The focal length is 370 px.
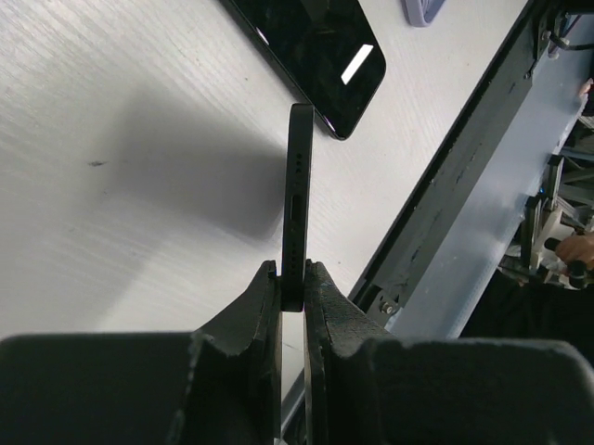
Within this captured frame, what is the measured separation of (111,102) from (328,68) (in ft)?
0.414

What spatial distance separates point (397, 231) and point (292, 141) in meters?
0.301

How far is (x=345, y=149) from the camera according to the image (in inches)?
10.64

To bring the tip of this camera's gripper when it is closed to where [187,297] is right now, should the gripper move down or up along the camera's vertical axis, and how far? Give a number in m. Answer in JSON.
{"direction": "down", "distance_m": 0.024}

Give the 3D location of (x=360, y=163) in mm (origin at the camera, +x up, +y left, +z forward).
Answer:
(50, -50, 291)

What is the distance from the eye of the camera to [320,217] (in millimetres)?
280

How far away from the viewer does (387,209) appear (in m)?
0.352

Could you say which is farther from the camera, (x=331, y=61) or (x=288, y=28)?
(x=331, y=61)

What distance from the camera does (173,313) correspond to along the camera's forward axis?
0.213m

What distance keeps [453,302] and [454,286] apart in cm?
4.9

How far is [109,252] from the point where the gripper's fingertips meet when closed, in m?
0.093

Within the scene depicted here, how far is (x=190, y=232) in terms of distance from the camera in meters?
0.200

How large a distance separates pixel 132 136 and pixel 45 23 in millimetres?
49

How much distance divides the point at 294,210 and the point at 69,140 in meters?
0.097

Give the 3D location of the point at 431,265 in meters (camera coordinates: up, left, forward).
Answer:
(-0.055, -0.185, 0.504)

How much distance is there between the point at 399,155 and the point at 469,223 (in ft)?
0.963

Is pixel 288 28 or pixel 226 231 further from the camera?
pixel 226 231

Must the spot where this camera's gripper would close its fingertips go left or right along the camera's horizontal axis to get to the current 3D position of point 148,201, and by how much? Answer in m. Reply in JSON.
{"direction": "left", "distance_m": 0.073}

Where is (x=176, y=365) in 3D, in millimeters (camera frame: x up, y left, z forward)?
(-14, 12, 37)

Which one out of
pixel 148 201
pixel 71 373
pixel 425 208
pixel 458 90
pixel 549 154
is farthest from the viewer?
pixel 549 154

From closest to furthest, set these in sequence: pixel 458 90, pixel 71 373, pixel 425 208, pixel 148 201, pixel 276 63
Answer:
pixel 71 373 < pixel 148 201 < pixel 276 63 < pixel 458 90 < pixel 425 208

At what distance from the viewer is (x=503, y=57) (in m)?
0.434

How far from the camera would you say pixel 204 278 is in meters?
0.220

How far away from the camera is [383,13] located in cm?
24.5

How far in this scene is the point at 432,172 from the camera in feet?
1.347

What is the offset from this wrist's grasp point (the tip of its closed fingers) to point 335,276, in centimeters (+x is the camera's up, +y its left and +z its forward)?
(-2.8, -3.4, 18.1)

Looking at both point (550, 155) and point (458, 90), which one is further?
point (550, 155)
